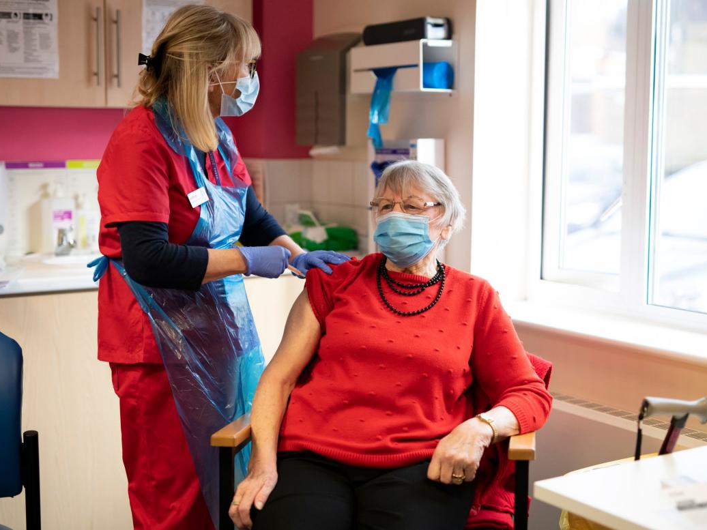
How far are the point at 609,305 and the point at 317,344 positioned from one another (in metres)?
1.15

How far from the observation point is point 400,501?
1.82 metres

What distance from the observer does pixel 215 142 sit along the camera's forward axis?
6.70 ft

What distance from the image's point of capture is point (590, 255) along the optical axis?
2.99 m

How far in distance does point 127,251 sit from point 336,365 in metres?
0.55

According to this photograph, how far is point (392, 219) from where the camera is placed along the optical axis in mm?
2076

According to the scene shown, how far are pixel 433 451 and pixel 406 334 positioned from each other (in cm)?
28

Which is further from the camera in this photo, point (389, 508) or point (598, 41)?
point (598, 41)

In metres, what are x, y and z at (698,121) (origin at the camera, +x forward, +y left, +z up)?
(2.59, -1.01, 0.42)

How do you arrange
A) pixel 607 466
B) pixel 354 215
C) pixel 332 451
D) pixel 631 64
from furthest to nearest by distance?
pixel 354 215 > pixel 631 64 > pixel 332 451 > pixel 607 466

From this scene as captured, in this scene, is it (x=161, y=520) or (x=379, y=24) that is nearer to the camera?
(x=161, y=520)

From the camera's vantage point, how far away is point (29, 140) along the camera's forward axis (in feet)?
11.1

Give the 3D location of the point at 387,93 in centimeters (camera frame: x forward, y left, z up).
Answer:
(308, -12, 60)

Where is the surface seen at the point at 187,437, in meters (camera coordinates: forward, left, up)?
(2.12, 0.40, -0.42)

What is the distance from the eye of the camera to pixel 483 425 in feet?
6.24

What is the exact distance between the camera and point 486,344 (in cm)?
208

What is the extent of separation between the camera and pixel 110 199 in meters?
1.95

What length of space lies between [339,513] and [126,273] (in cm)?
74

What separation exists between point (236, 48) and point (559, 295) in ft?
5.00

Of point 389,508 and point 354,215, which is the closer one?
point 389,508

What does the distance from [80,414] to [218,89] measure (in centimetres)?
134

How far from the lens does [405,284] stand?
214 centimetres

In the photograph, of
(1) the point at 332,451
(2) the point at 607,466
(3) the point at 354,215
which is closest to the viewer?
(2) the point at 607,466
